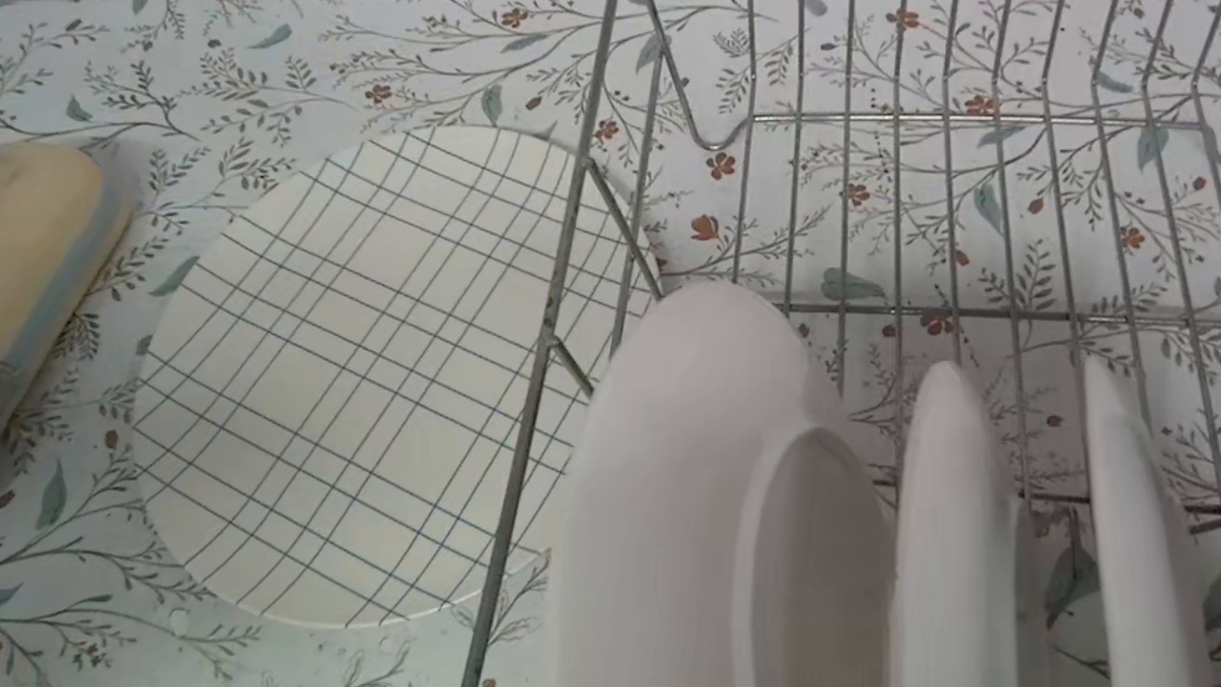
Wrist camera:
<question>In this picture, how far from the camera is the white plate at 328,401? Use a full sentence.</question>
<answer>Along the camera's viewing axis, the white plate at 328,401 is 15.7 inches out.</answer>
